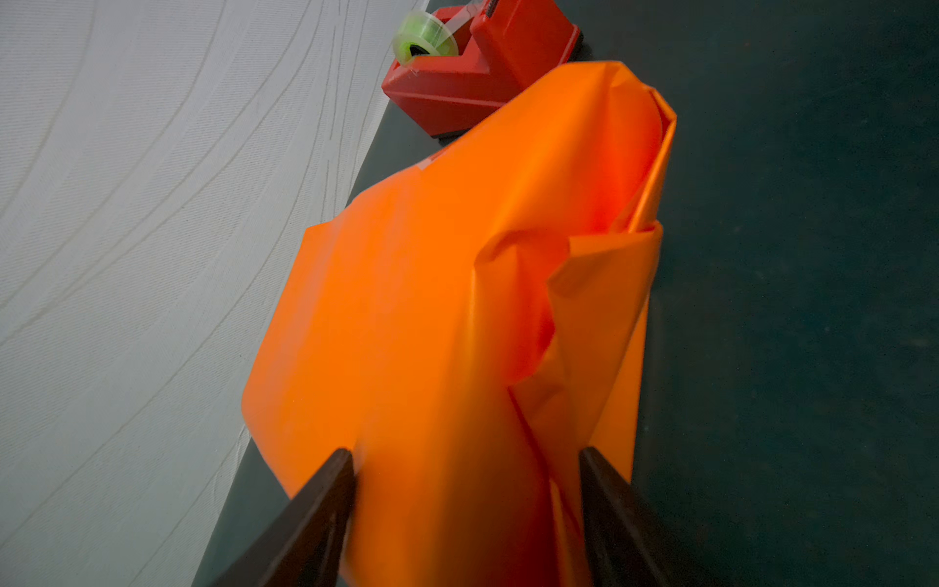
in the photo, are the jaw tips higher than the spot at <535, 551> yes
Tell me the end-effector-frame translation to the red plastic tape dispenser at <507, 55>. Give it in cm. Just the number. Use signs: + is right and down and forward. (3.0, -11.3, 16.7)
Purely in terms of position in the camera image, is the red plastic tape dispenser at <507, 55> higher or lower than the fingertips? higher
